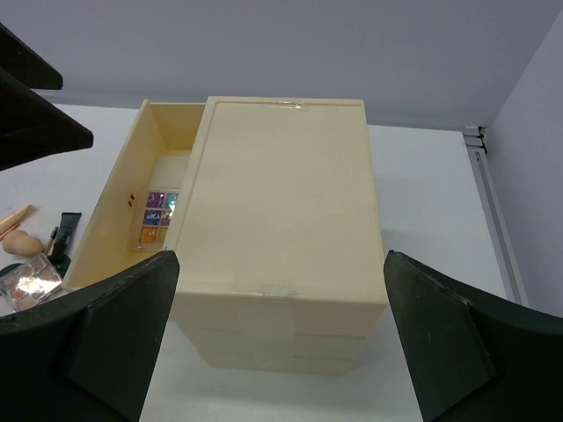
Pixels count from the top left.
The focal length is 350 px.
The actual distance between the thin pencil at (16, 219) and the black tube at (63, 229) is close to 3.8 inches.
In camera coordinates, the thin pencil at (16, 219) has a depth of 22.4 inches.
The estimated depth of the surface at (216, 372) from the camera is 17.1 inches.
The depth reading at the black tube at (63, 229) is 21.6 inches.
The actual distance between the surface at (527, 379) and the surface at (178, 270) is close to 5.0 inches.
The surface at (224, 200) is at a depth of 11.5 inches.
